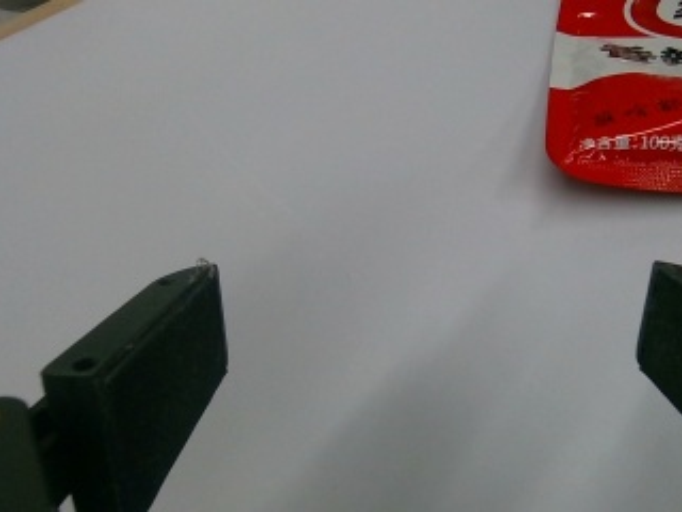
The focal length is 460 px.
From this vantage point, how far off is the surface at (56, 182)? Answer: 9.6 inches
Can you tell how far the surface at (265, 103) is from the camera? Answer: 9.9 inches
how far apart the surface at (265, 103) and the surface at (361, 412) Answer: 6.9 inches
